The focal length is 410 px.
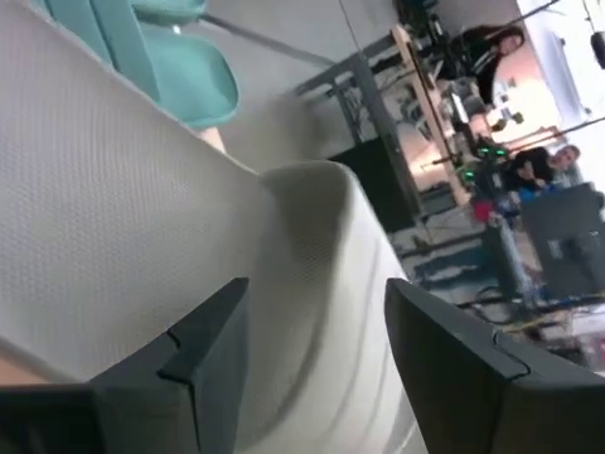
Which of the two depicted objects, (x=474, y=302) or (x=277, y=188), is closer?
(x=277, y=188)

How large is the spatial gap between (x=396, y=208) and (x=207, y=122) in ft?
7.767

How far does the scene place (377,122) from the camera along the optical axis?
285.7cm

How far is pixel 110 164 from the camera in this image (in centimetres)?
12.0

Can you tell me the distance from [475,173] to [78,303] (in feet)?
10.283

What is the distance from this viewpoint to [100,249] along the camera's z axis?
112mm

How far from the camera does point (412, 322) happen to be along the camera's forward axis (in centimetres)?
8.9

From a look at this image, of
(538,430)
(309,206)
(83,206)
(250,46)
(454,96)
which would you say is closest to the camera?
(538,430)

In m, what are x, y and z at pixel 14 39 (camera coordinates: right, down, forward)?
(-0.076, -0.049, 0.104)

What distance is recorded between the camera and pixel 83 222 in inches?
4.37

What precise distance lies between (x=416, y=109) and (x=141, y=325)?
3064 millimetres

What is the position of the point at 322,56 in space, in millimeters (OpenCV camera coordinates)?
(171, -1514, 3616)

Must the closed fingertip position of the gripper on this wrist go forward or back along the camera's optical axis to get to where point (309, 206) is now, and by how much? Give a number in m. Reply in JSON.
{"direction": "forward", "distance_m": 0.028}

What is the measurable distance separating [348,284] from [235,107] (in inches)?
11.00

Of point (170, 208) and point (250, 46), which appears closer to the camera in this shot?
point (170, 208)

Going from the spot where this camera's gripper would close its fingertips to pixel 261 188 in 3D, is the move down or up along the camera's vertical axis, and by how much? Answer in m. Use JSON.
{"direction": "up", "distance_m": 0.032}

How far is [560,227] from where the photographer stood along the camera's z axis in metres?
2.710

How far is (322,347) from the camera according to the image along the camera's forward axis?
0.112 metres

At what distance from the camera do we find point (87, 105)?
11.5cm

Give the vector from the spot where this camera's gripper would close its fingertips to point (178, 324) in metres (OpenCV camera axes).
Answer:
(-0.031, 0.001, -0.033)

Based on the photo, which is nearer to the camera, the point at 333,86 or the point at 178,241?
the point at 178,241

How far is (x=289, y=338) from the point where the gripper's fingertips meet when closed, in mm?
19

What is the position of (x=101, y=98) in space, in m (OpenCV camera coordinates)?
(-0.059, -0.038, 0.118)

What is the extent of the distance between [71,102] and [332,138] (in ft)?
10.543

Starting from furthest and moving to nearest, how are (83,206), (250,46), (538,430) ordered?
(250,46)
(83,206)
(538,430)

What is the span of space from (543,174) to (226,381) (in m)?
3.607

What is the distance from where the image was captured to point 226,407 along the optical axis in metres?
0.079
